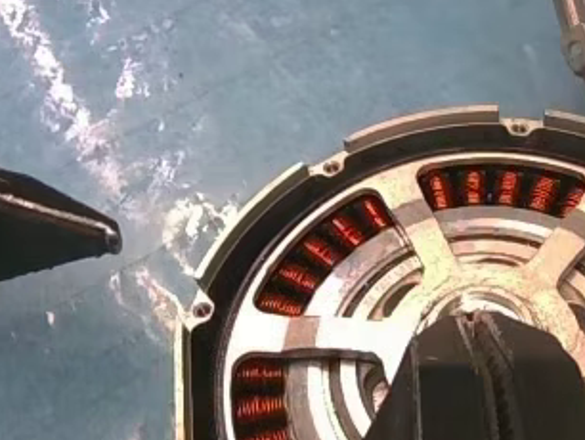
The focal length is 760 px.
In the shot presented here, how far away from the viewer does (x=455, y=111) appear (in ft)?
0.447

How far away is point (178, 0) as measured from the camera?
231mm

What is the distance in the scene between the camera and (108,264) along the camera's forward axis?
177 millimetres

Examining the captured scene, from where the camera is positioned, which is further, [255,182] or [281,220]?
[255,182]

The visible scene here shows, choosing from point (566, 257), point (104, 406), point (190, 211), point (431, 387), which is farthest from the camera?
point (190, 211)

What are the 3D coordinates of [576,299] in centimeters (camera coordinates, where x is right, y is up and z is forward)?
(4.4, -1.2, 11.3)

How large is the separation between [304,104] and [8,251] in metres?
0.082

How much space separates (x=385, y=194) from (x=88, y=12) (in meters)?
0.144

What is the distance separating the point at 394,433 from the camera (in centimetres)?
7.4

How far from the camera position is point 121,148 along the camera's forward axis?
0.649 ft

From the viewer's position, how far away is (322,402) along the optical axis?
11.6 centimetres

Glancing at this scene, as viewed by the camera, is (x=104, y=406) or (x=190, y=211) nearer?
(x=104, y=406)

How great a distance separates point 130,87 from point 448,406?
6.31 inches

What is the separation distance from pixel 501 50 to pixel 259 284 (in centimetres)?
10.4

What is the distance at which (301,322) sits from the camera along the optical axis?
0.394 ft

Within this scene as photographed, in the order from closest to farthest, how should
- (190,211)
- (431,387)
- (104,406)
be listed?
(431,387) < (104,406) < (190,211)

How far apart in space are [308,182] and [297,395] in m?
0.036

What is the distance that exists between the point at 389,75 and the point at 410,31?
1.7cm

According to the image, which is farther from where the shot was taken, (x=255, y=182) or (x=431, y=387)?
(x=255, y=182)

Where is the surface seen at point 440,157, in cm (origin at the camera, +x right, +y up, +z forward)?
(2.7, 1.1, 13.4)

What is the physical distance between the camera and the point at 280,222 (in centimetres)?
12.8

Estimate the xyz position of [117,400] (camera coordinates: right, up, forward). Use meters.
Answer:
(-0.035, -0.037, 0.156)

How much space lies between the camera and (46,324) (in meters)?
0.171
